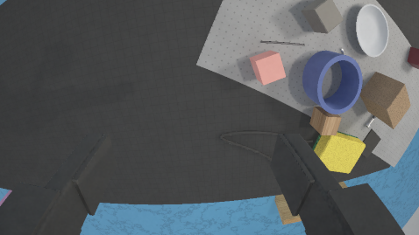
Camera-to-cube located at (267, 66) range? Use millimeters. 250
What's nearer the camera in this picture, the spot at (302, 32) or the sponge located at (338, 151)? spot at (302, 32)
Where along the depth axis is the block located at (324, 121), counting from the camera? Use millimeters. 279
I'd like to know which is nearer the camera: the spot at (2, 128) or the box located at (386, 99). box located at (386, 99)
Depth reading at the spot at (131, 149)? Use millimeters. 336
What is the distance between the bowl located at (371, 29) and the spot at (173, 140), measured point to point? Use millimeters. 413
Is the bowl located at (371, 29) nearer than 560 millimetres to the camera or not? Yes
